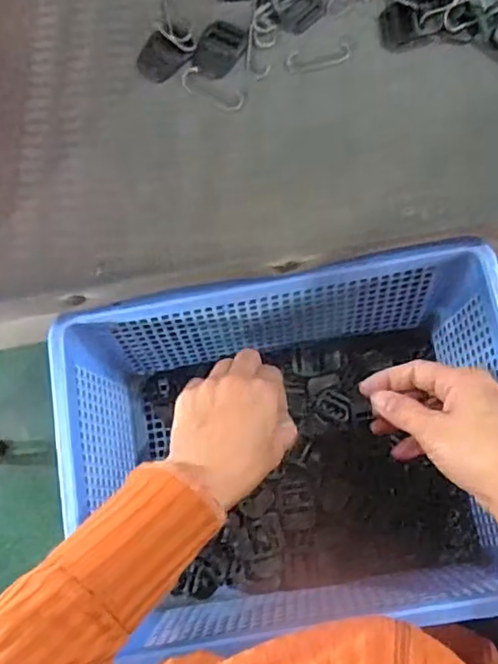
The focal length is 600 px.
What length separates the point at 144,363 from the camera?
0.482m

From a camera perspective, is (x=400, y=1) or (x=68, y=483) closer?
(x=68, y=483)

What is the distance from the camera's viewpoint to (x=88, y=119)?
42.8 cm

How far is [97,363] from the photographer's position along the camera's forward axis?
444 mm

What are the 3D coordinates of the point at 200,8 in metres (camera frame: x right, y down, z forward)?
(-0.033, -0.215, 0.448)

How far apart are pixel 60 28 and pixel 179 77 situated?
9.5 centimetres

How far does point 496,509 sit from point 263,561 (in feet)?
0.616

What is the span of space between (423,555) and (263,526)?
0.403ft

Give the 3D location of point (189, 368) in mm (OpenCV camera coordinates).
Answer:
(-49, 33, 501)

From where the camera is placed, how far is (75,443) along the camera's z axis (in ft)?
1.288

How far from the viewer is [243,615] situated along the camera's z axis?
14.86 inches

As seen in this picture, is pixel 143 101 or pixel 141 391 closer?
pixel 143 101

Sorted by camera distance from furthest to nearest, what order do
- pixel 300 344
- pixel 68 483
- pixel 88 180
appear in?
pixel 300 344 → pixel 88 180 → pixel 68 483

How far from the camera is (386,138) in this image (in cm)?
41.0

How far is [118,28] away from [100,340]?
0.212m

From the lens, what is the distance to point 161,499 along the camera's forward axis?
33.0 centimetres

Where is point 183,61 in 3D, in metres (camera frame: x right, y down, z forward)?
(-0.044, -0.176, 0.434)

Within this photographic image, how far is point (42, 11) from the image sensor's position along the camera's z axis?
18.00 inches

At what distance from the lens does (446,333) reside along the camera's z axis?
46.4 cm

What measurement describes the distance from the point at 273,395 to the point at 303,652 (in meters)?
0.169

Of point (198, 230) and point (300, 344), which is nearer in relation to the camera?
point (198, 230)

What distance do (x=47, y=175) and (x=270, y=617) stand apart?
0.325 meters

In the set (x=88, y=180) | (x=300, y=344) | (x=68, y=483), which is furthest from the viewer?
(x=300, y=344)
